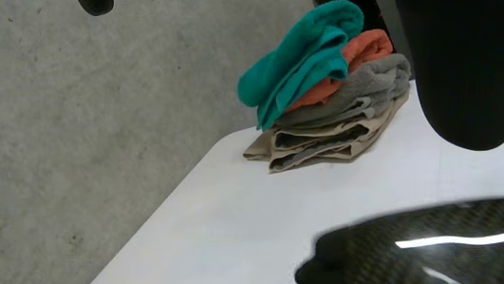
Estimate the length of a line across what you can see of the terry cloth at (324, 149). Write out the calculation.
Actual size ≈ 20.2 cm
Opposite edges: (275, 172), (390, 120)
Size in the image = sqrt((390 - 275)^2 + (172 - 120)^2) = 126 px
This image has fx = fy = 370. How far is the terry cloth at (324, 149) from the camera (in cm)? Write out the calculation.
Depth = focal length * actual size / size in the image = 370 * 20.2 / 126 = 59.3 cm
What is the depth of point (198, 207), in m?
0.67
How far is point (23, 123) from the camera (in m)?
0.61
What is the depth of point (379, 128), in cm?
55.9
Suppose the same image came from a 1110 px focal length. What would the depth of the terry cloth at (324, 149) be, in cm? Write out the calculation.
Depth = focal length * actual size / size in the image = 1110 * 20.2 / 126 = 178.0 cm
